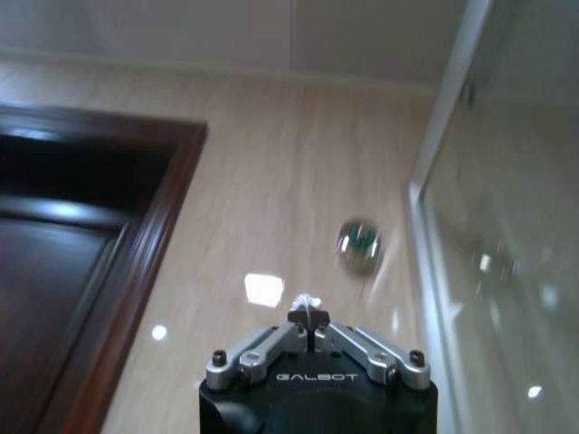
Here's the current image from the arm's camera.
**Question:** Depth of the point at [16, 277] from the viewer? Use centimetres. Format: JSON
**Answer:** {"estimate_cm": 66}

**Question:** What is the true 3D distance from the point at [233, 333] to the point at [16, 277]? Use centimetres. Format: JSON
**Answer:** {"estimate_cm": 55}

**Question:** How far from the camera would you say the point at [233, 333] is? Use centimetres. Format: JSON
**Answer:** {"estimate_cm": 50}

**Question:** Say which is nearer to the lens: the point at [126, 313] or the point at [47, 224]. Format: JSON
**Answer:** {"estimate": "point at [126, 313]"}

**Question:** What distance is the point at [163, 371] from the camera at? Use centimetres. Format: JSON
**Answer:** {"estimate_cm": 47}

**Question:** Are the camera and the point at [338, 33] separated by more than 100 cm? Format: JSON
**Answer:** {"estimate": false}

